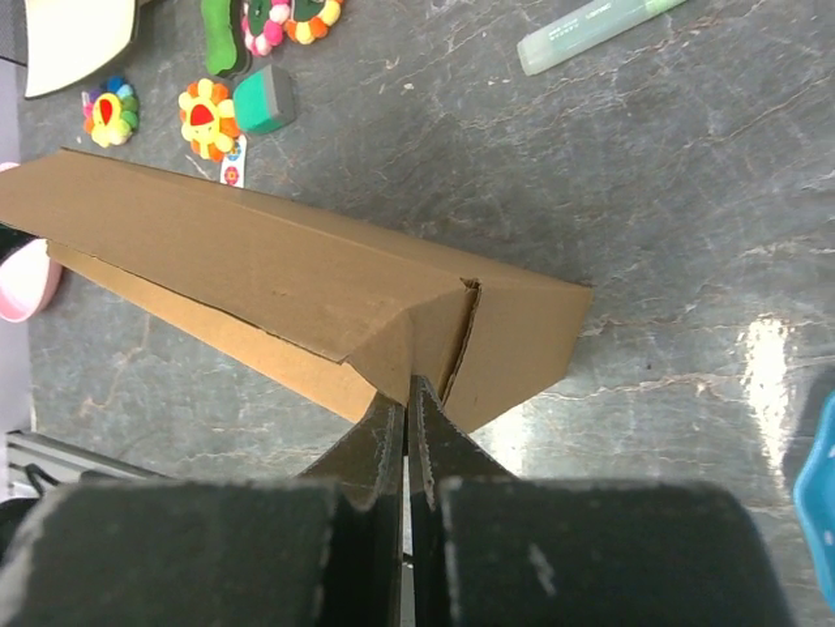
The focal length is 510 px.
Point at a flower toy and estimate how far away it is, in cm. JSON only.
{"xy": [111, 105], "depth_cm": 52.9}
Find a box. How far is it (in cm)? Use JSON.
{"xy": [337, 306], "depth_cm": 14.0}
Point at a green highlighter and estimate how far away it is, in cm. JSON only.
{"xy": [595, 22], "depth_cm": 29.0}
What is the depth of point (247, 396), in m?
0.471
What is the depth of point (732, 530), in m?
0.032
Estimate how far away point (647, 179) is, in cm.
29.3
